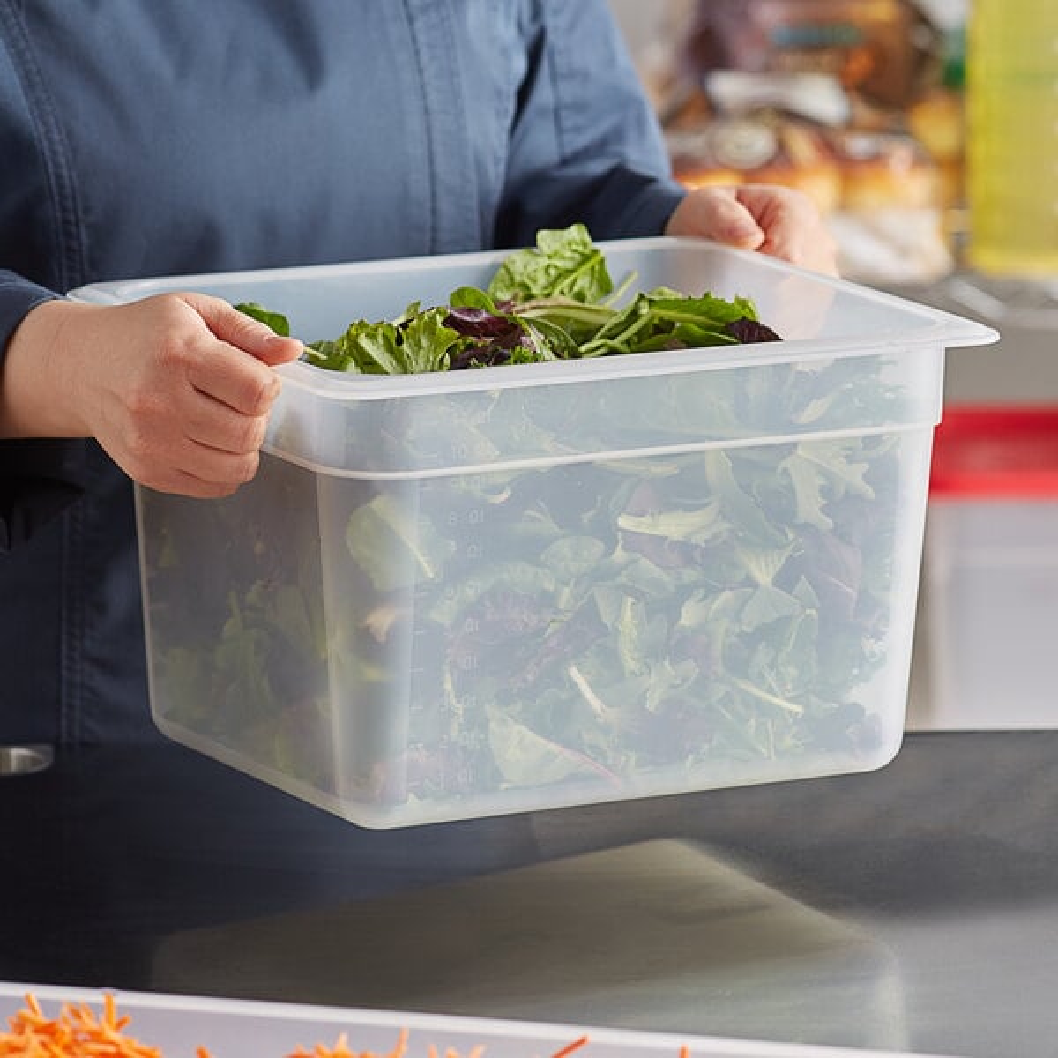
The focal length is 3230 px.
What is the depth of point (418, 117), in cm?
186.5
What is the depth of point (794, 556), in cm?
150.3
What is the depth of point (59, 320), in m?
1.526
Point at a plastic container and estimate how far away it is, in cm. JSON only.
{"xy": [554, 556], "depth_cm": 146.1}
